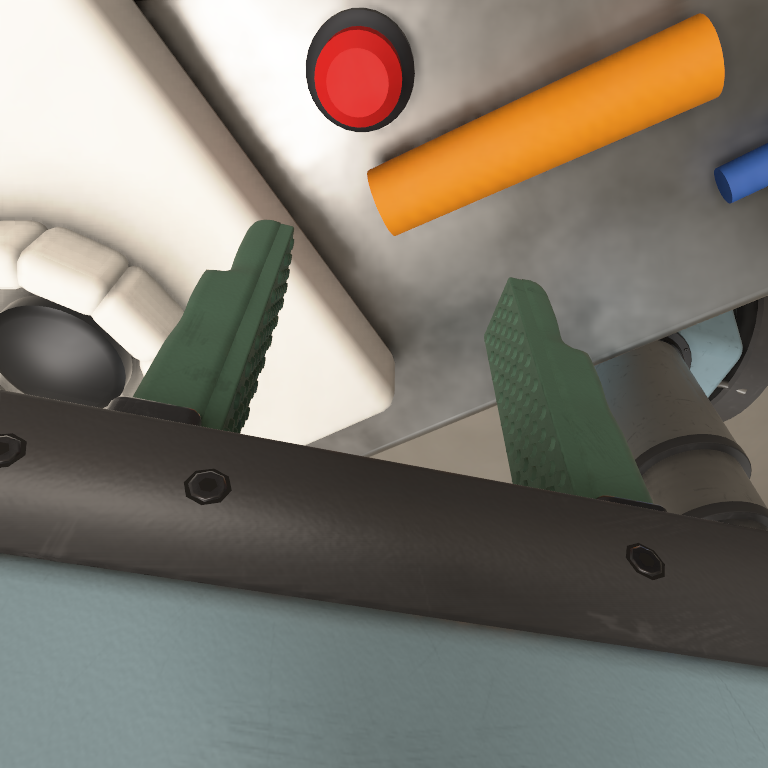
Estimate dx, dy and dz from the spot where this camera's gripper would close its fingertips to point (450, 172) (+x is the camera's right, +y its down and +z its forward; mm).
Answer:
(29, -75, 120)

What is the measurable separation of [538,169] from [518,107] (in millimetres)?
29

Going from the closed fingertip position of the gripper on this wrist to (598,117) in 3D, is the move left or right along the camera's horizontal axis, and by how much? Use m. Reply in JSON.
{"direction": "right", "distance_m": 0.093}

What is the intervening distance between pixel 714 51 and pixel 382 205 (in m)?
0.154

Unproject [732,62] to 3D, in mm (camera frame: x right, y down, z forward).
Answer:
(166, -153, 269)

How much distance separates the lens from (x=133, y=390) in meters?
0.336

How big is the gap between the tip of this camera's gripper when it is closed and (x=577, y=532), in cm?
9.6

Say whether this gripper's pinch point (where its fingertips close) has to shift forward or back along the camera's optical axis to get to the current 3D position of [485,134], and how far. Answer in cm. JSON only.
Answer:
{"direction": "forward", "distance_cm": 11.4}

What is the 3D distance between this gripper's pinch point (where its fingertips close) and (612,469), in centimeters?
7.7

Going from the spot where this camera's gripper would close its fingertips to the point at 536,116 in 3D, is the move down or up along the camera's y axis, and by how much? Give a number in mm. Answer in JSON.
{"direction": "up", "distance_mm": 95}

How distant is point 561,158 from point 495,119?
36 millimetres

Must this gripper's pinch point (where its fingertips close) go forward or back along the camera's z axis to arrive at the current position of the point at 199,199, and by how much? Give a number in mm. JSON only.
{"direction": "forward", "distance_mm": 111}

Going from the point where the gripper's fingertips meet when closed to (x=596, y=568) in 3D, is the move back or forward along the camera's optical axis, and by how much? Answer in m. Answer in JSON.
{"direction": "back", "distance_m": 0.087}

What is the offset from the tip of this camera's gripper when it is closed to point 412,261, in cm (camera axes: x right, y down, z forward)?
(1.4, -4.7, 18.8)

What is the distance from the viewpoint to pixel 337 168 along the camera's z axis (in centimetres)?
30.5

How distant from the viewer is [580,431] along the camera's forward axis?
10.2 cm

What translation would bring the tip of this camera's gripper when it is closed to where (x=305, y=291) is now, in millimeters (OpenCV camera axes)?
(-44, -22, 146)

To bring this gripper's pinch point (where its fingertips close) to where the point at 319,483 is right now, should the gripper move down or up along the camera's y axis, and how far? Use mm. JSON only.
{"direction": "down", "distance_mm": 38}

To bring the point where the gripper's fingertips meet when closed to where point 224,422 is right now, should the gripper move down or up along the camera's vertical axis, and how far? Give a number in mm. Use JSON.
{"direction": "down", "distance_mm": 32}

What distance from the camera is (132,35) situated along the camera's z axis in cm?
23.8
